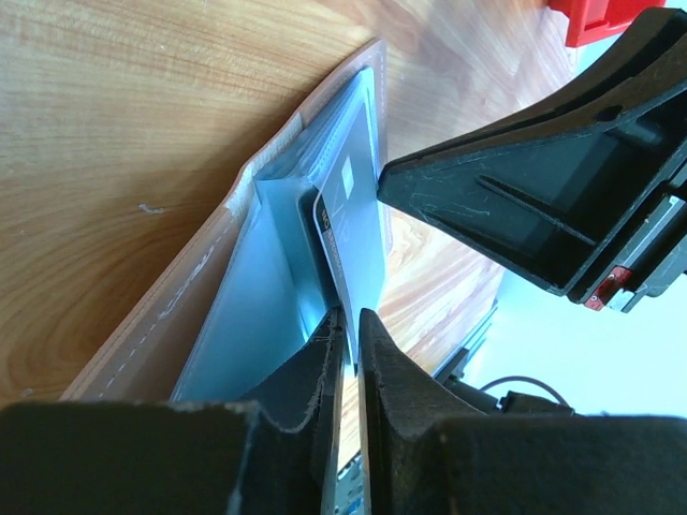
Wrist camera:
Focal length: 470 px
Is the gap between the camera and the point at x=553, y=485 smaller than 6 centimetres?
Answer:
Yes
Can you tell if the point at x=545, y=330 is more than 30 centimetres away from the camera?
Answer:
Yes
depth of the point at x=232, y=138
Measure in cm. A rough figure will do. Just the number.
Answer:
12
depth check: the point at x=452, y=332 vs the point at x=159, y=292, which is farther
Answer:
point at x=452, y=332
